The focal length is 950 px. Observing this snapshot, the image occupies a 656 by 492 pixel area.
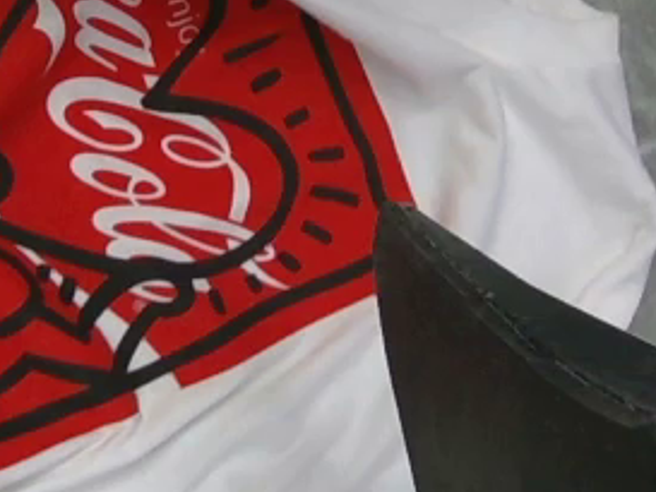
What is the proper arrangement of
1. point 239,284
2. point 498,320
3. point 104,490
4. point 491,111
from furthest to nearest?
point 491,111 → point 239,284 → point 104,490 → point 498,320

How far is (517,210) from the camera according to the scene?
44.9cm

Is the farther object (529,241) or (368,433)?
(529,241)

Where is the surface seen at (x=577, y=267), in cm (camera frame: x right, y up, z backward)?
(11.1, -0.8, -45.5)

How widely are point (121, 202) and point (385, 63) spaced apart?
0.450 feet

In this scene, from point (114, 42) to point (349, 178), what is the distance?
0.391 feet

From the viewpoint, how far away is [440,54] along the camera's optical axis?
43.8 centimetres

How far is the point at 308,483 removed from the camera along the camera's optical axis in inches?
15.93

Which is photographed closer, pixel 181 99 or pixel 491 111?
pixel 181 99

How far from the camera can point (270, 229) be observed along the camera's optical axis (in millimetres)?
410

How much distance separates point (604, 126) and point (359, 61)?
0.402ft

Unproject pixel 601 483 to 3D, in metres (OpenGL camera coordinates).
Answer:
(0.020, -0.017, -0.076)

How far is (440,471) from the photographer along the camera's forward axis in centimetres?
12.1

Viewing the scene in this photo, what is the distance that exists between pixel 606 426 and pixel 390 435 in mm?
351

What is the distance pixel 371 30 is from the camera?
411mm

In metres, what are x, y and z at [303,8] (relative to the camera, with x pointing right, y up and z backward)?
(-0.010, 0.098, -0.387)

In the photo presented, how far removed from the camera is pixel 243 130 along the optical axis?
0.408 m

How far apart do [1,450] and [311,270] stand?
14.7 cm

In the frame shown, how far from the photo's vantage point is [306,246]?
1.363 ft

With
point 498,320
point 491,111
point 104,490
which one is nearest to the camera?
point 498,320

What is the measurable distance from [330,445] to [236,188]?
11.3cm

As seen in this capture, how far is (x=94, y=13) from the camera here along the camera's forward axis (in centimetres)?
37.7

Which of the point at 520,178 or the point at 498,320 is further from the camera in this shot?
the point at 520,178
